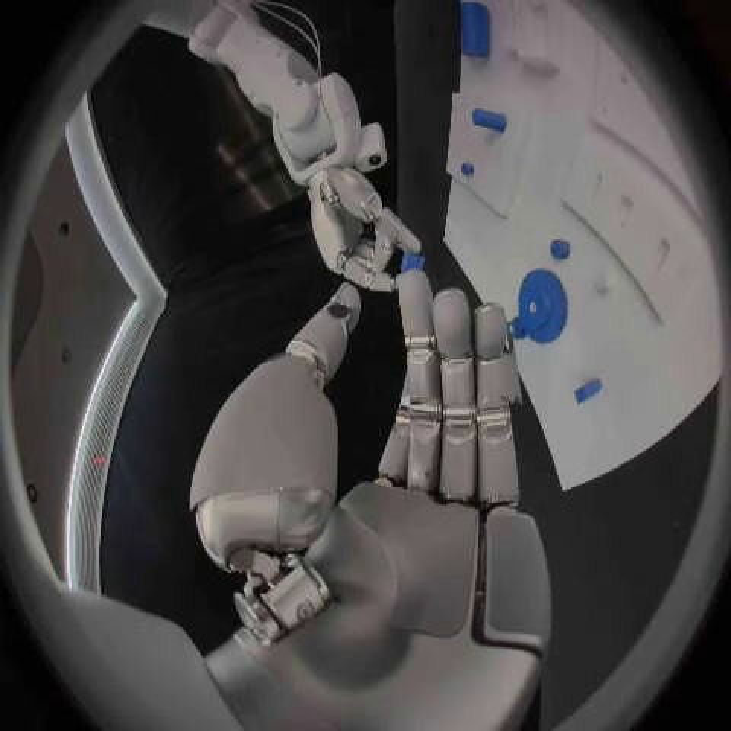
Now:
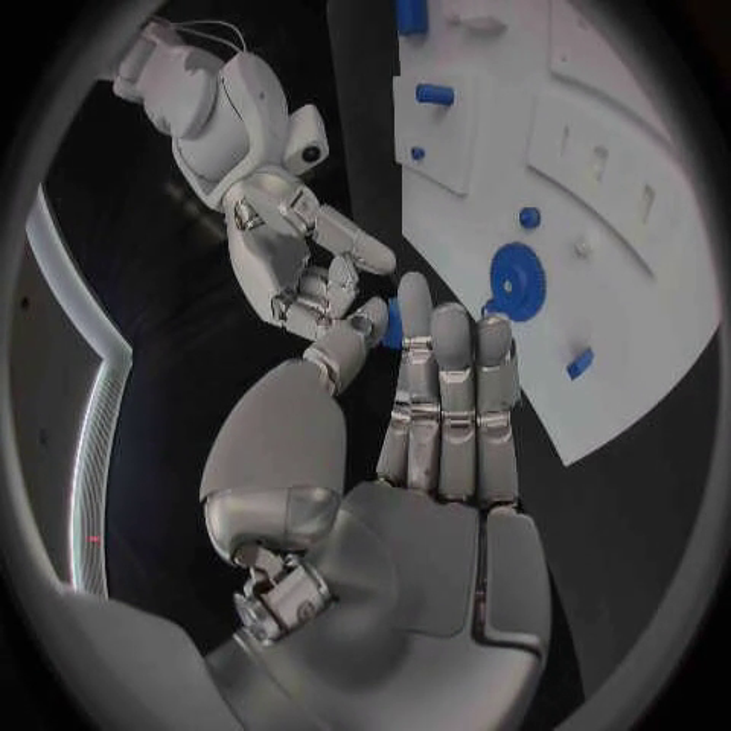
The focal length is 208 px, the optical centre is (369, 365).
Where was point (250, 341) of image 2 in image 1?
[283, 311]
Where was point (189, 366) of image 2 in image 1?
[221, 321]
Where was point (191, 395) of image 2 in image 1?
[218, 348]
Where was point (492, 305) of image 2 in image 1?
[517, 323]
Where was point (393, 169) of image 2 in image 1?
[443, 178]
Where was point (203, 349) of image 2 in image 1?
[236, 308]
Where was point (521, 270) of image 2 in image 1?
[546, 295]
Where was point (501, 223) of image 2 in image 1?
[534, 249]
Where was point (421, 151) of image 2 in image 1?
[470, 168]
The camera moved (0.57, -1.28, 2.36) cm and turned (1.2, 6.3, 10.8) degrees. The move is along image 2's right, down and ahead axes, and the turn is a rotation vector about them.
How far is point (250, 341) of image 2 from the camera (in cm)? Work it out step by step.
In image 1: (283, 311)
Lens distortion: too large to triangulate
Depth by eye ~ 86.3 cm
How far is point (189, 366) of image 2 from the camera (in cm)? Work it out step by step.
In image 1: (221, 321)
Lens distortion: too large to triangulate
Depth by eye ~ 84.3 cm
